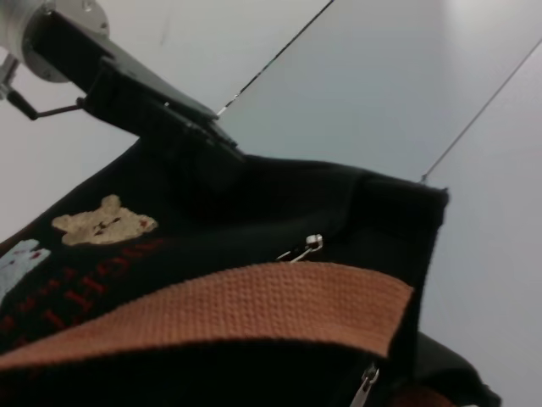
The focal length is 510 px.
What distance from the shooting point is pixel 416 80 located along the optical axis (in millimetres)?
782

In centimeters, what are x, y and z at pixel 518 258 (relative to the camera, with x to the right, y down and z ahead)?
(28.1, 6.2, 60.2)

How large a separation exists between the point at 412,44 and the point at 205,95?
1.123 feet

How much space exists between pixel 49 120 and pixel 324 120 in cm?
39.8

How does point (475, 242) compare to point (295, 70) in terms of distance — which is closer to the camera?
point (475, 242)

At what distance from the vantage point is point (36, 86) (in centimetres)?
69.7

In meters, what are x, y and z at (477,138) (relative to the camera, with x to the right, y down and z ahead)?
(0.272, -0.090, 0.701)

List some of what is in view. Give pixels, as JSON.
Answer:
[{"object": "strap", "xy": [255, 306]}]

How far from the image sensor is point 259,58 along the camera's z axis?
0.884m

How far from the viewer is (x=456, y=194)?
66.7cm

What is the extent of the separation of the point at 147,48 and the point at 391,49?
38.1cm

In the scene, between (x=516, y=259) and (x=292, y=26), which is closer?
(x=516, y=259)

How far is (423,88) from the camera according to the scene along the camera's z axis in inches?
30.33

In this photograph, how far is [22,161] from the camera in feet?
2.380

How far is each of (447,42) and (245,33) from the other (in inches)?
12.66

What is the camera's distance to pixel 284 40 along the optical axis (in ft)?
2.962

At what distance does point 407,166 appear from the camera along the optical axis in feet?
2.324
